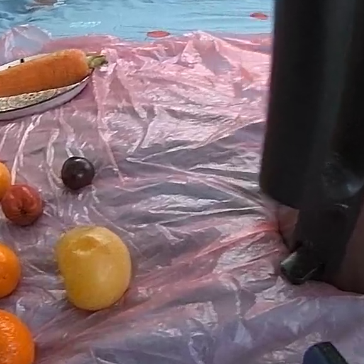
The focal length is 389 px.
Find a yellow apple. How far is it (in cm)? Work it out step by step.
Location: (95, 268)
Edges: (82, 225), (108, 307)
Size in pixels = sqrt((108 - 82)^2 + (307 - 225)^2) = 86 px
Physical size ≈ 5.2 cm
Depth = focal length * physical size / size in pixels = 389 * 5.2 / 86 = 23.5 cm
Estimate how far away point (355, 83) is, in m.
0.15
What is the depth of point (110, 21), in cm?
73.0
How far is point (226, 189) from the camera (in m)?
0.29
